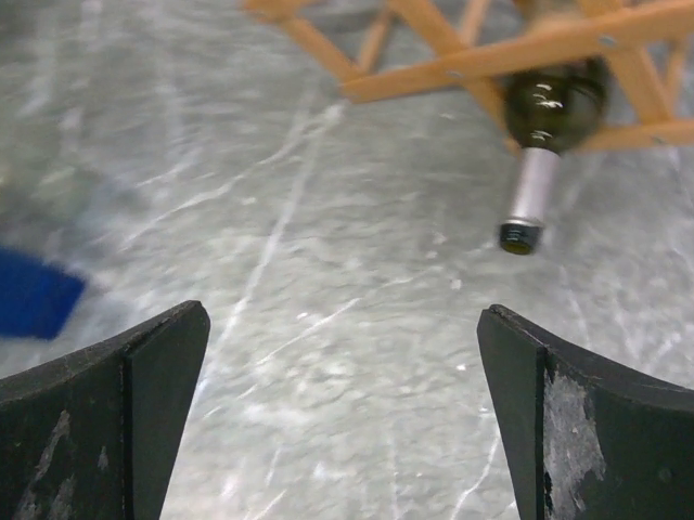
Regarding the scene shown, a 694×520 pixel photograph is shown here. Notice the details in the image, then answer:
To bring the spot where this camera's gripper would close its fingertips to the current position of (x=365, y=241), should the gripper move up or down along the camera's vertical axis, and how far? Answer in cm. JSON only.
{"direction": "up", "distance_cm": 3.4}

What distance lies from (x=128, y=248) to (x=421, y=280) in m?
0.246

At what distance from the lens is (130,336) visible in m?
0.115

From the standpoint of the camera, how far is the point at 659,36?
0.809 feet

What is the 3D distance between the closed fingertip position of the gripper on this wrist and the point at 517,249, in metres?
0.206

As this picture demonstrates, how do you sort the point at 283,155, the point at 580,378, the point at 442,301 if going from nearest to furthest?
the point at 580,378, the point at 442,301, the point at 283,155

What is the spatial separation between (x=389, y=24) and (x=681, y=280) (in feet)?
1.127

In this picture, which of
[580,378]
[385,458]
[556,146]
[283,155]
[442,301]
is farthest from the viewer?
[283,155]

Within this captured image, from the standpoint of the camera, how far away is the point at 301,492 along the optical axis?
1.163ft

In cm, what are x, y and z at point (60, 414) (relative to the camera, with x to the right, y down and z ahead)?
(-4.8, 2.6, 7.9)

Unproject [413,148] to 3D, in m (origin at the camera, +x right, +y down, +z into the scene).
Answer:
(0.059, -0.098, 0.415)

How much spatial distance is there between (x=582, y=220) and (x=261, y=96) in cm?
30.4

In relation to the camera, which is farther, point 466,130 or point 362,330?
point 466,130

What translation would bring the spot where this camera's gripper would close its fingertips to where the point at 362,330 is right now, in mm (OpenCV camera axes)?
(14, 39, 231)

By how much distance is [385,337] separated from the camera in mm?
379

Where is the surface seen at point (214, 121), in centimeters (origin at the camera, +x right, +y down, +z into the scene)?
(-11.8, -12.3, 42.2)

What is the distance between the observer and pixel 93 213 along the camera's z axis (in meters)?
0.404

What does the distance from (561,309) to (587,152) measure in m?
0.146

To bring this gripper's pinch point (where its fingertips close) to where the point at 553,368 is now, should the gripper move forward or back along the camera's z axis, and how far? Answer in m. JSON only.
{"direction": "back", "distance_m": 0.058}

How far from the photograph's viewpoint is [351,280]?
0.389 metres

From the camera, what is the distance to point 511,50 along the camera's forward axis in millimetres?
298

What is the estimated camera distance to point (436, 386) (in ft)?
1.215

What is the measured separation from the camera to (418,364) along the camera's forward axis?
374mm

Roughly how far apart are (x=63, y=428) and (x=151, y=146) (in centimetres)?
38.1

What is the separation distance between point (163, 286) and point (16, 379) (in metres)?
0.315

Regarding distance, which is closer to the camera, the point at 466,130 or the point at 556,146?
the point at 556,146

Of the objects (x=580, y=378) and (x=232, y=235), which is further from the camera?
(x=232, y=235)
